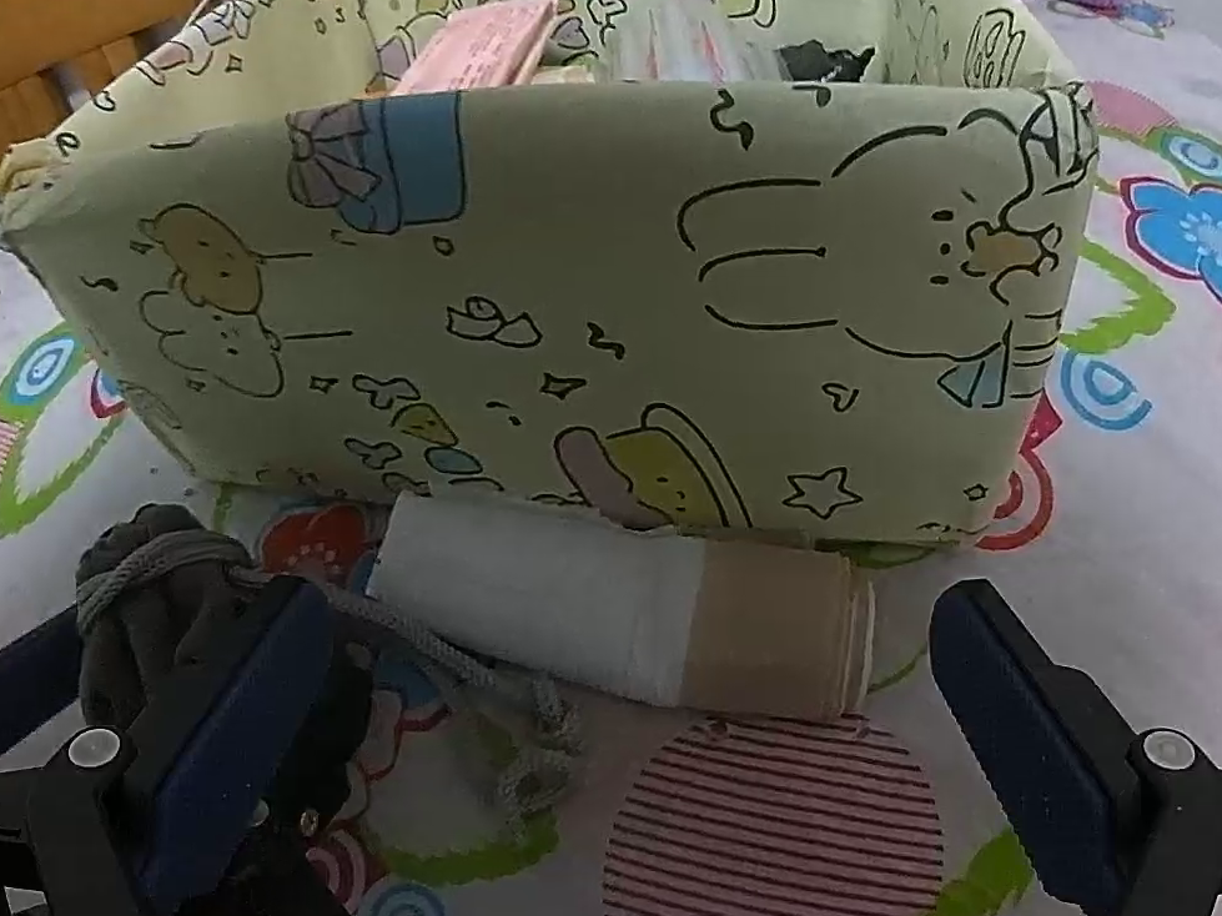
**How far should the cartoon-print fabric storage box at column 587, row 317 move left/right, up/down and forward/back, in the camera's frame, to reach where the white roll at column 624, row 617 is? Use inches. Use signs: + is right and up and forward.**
(+0.2, -2.0, +0.8)

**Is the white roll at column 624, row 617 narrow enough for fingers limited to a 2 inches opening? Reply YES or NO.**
YES

